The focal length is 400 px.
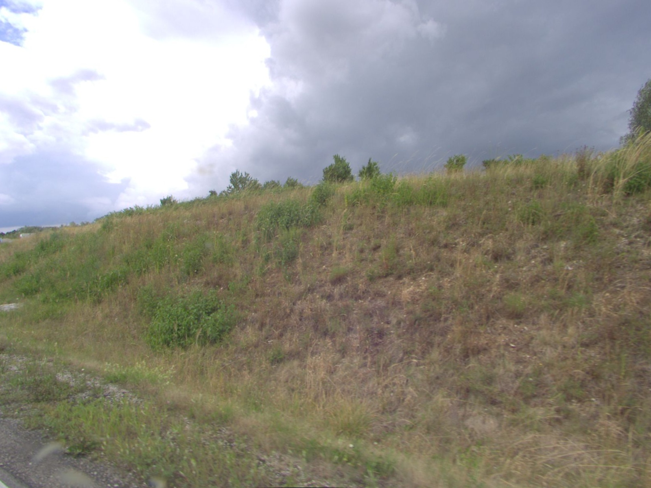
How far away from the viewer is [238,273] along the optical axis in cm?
867

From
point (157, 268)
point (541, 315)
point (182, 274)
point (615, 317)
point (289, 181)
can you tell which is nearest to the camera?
point (615, 317)

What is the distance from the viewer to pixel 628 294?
5.04 metres

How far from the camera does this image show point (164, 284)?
8.95 metres

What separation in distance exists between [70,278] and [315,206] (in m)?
7.13

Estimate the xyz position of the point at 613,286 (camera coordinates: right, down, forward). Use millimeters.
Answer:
(3678, 525, 5330)

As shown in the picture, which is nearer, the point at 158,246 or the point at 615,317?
the point at 615,317

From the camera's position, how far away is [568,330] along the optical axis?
498cm

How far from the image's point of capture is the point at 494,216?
23.5ft

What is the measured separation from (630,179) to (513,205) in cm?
165

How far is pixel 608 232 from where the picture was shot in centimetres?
615

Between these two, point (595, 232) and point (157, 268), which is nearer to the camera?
point (595, 232)

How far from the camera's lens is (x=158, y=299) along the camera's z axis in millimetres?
8484

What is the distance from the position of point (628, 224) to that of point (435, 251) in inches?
109

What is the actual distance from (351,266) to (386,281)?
0.80m

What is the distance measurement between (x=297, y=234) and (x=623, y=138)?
6.17 meters

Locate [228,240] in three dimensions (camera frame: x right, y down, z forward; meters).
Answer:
(-2.57, -0.09, 10.39)

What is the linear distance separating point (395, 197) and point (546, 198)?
292cm

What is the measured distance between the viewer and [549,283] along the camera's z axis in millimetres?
5675

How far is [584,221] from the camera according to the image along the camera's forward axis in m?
6.28

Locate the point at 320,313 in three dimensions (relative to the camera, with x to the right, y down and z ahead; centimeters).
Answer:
(-9, 110, 654)

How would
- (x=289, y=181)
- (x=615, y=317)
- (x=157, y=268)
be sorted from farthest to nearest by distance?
(x=289, y=181)
(x=157, y=268)
(x=615, y=317)

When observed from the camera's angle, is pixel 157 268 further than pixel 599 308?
Yes
